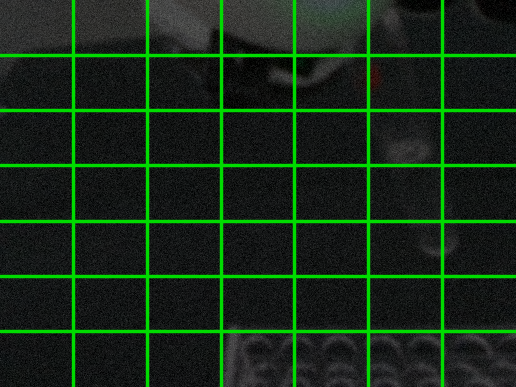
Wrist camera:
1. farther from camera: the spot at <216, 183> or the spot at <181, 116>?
spot at <181, 116>
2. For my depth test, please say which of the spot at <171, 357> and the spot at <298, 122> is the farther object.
spot at <298, 122>
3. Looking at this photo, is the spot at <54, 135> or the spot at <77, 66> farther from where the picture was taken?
spot at <77, 66>
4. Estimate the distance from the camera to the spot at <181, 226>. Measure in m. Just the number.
0.462
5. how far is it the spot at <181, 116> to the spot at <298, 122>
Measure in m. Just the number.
0.140
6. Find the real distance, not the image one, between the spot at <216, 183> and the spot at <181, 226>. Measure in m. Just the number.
0.061
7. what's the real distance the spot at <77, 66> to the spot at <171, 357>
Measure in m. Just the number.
0.489
